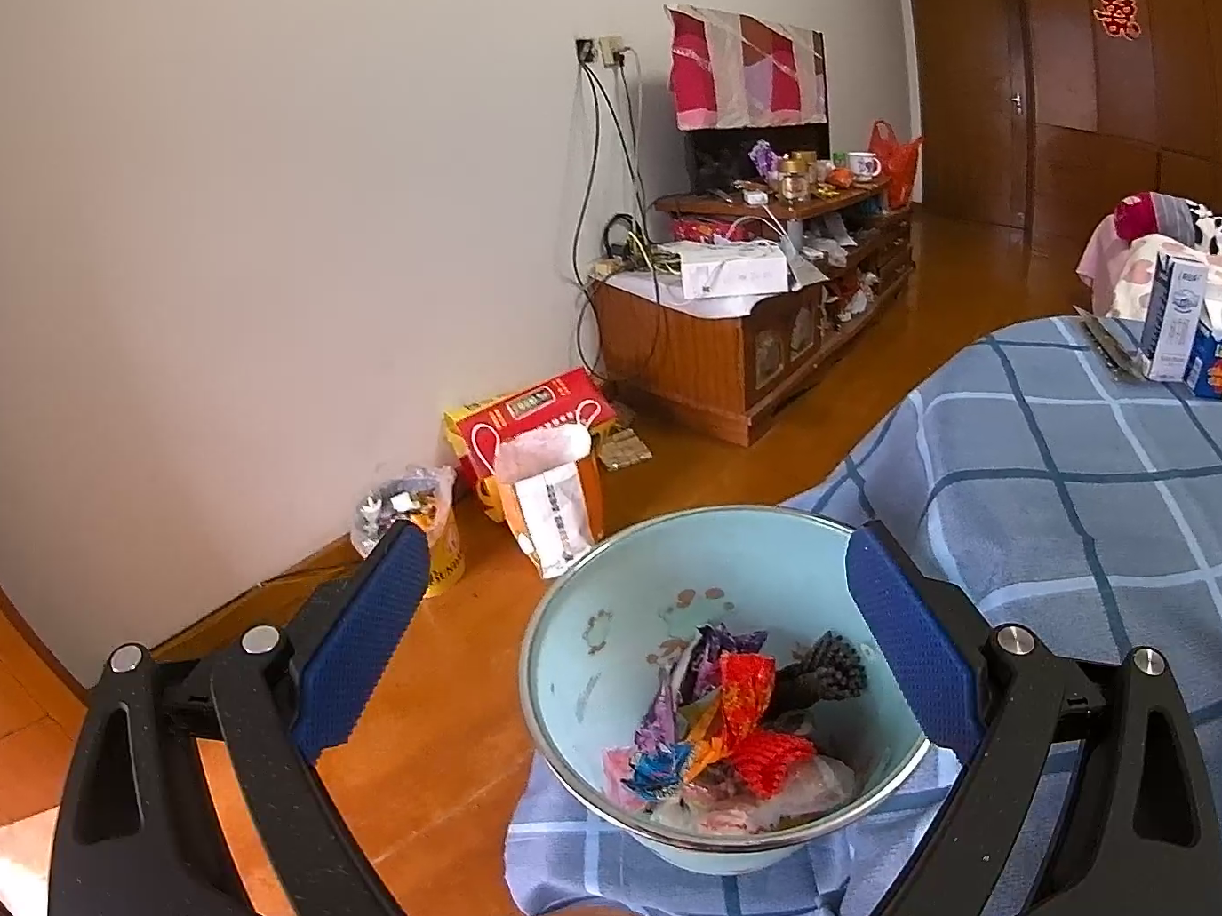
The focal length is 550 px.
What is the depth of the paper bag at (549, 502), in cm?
107.8
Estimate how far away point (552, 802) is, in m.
0.352
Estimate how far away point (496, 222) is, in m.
1.260
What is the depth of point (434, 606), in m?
1.002
